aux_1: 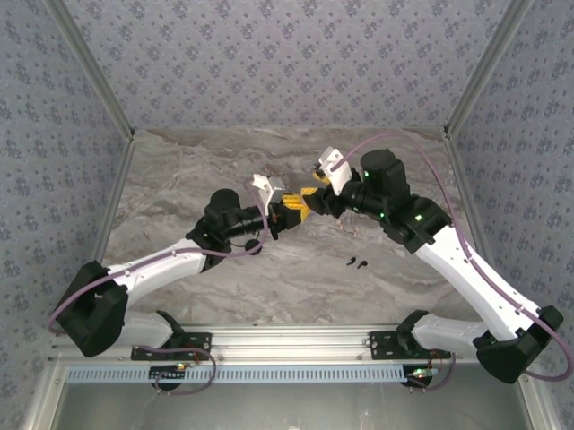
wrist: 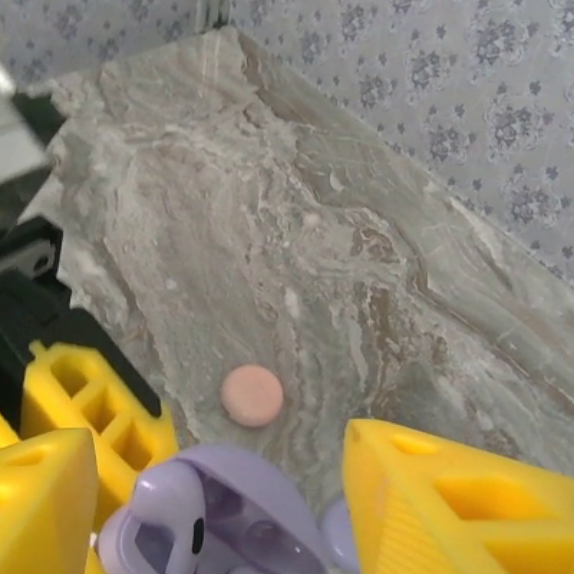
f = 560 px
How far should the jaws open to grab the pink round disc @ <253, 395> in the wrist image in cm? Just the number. 4.9
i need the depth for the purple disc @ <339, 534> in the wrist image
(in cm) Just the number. 37.9
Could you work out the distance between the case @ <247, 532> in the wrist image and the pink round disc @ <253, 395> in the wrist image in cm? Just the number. 31.5
